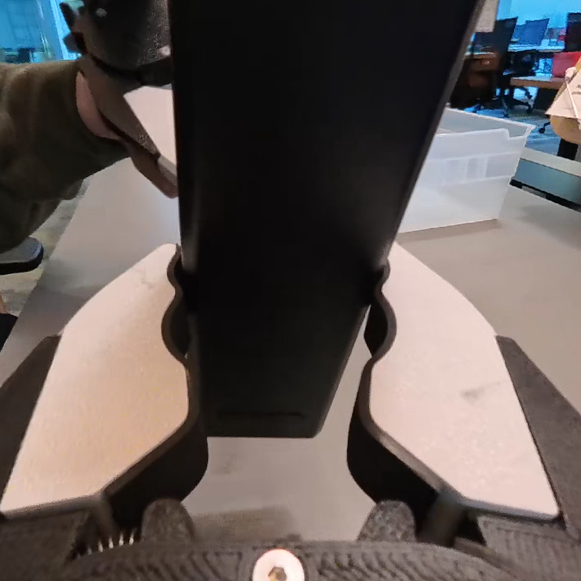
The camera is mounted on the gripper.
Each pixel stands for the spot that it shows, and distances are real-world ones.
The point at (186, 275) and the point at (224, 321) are 1.6 cm apart.
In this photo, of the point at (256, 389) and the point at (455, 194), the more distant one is the point at (455, 194).
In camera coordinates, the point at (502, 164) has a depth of 45.5 cm.
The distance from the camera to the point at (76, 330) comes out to 9.1 cm.
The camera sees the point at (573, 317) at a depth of 32.7 cm.
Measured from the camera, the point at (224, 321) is 11.5 cm away.
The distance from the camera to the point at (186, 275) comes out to 10.9 cm.
